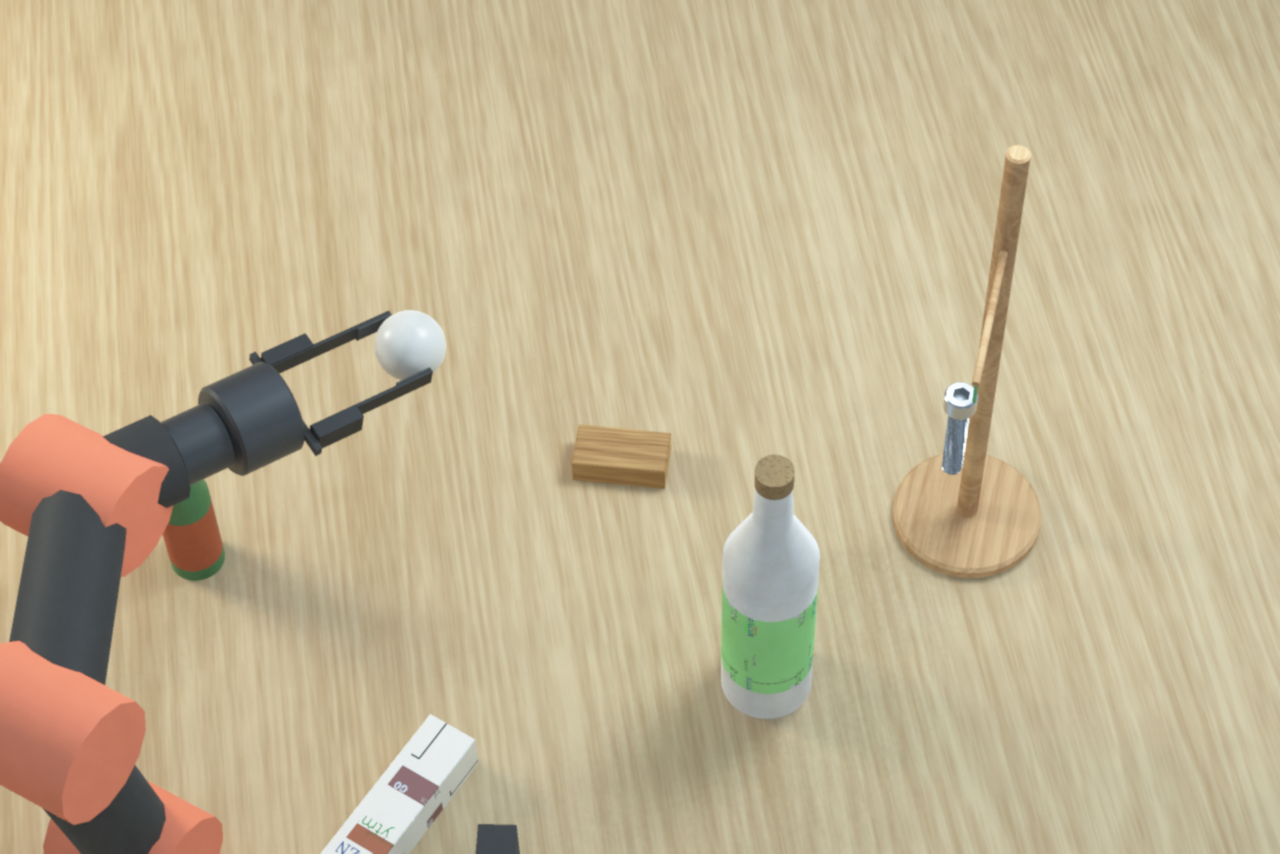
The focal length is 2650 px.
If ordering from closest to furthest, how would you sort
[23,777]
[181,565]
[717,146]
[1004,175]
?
[23,777]
[1004,175]
[181,565]
[717,146]

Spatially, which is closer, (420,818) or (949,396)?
(949,396)

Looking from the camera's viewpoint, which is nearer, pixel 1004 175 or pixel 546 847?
pixel 1004 175

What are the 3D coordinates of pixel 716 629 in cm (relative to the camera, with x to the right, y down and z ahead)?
(6.5, 17.2, 225.4)

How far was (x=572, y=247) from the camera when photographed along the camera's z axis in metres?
2.510

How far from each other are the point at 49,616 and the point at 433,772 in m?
0.401

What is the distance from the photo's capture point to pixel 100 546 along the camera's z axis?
6.278 ft

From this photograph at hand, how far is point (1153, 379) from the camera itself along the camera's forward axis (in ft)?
7.889

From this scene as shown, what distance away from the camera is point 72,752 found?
1763 millimetres

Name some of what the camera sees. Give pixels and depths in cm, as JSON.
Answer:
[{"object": "bolt", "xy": [956, 425], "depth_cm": 199.3}, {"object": "ball", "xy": [409, 344], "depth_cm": 208.1}]

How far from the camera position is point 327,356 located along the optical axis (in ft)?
7.995

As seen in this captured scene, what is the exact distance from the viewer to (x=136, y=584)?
7.518 ft

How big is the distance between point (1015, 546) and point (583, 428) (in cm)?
39.2

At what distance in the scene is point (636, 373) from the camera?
2.419 metres

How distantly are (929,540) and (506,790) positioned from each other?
428mm

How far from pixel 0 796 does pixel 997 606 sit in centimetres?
84.7

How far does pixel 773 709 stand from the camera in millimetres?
2190

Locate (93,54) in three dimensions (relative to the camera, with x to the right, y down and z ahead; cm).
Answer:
(-55.1, -37.5, 267.2)
